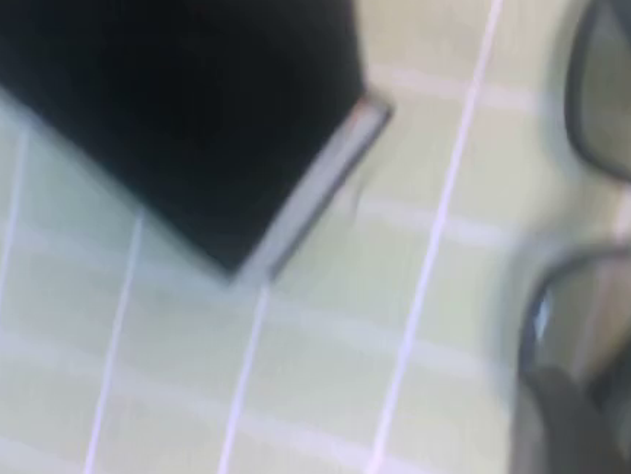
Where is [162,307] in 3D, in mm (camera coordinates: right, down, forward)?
(-51, 23, 293)

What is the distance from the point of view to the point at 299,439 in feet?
0.931

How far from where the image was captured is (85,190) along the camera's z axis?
0.297 meters

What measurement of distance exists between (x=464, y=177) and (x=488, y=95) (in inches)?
0.96

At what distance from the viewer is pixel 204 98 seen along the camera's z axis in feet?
0.806

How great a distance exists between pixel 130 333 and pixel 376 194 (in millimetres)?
96

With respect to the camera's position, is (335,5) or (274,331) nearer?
(335,5)

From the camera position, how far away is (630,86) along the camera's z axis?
24.2cm

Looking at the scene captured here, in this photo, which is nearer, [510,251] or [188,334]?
[510,251]

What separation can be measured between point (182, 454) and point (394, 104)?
13.5 cm

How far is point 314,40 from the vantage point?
0.771ft

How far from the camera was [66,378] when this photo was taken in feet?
0.998

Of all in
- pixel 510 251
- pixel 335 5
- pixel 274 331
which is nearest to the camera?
pixel 335 5

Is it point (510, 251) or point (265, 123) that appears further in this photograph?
point (510, 251)

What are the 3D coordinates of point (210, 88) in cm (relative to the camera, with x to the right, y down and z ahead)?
(-2.9, -4.1, 24.5)

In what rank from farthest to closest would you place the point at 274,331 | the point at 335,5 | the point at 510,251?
the point at 274,331, the point at 510,251, the point at 335,5

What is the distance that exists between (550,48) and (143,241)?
0.140 meters

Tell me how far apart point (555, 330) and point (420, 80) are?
8.4cm

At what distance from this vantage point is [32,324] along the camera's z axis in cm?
30.7

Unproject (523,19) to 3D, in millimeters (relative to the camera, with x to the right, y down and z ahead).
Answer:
(59, -62, 257)

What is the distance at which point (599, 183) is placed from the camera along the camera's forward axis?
253 millimetres

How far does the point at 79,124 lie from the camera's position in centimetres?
26.0

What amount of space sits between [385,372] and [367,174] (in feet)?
0.203
